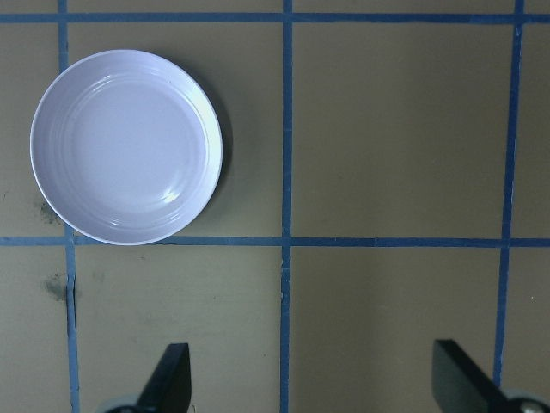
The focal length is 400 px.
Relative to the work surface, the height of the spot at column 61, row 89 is 2 centimeters.
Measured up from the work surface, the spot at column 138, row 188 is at 0 centimeters.
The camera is 43 centimeters above the work surface.
